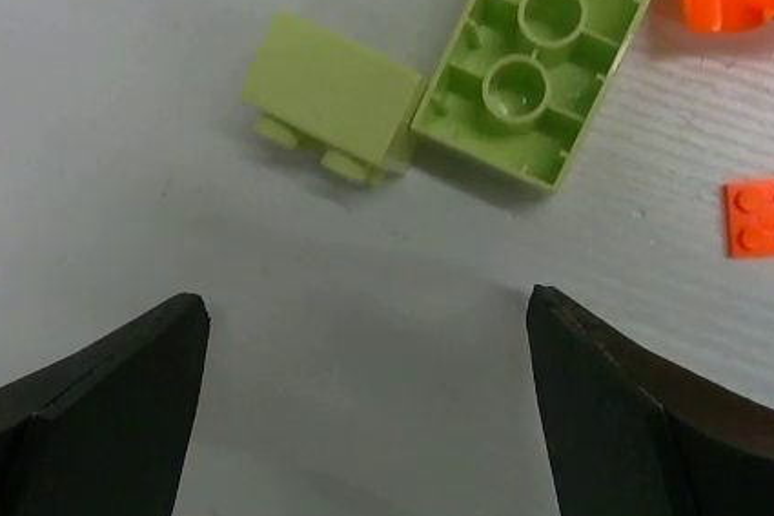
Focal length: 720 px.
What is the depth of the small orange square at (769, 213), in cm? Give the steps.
Actual size ≈ 1.5 cm
Endpoints: (767, 181), (772, 255)
Size in the image = √((772 − 767)² + (255 − 181)²) = 74 px
Depth = focal length × actual size ÷ size in the image = 720 × 1.5 ÷ 74 = 14.6 cm
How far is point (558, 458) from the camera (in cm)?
12.5
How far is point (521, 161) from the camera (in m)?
0.146
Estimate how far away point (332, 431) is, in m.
0.168
